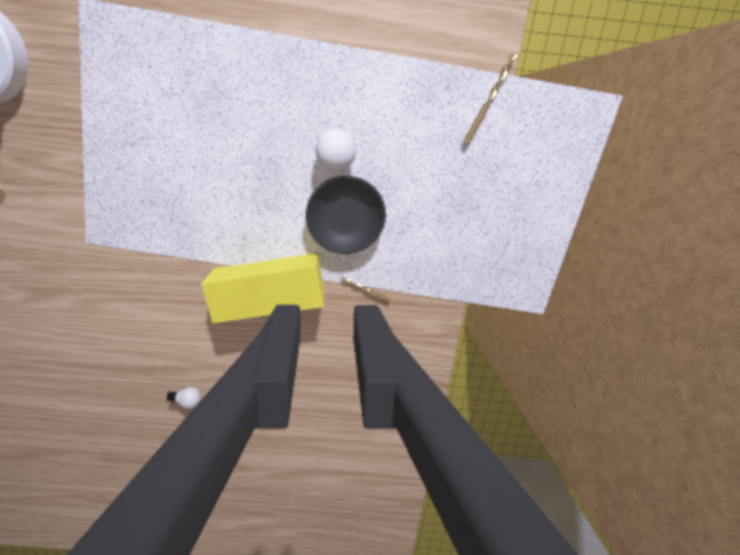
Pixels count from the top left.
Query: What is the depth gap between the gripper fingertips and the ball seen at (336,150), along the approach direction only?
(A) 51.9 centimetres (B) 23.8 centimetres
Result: (B)
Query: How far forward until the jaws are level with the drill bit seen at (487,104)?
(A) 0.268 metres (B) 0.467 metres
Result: (A)
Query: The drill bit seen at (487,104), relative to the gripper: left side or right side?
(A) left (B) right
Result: (B)
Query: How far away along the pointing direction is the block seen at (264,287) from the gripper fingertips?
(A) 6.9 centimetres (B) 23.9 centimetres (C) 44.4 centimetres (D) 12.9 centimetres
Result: (B)
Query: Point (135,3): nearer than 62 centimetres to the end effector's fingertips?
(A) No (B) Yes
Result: (B)
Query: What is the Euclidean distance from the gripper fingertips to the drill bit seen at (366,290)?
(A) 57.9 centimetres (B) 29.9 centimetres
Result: (B)
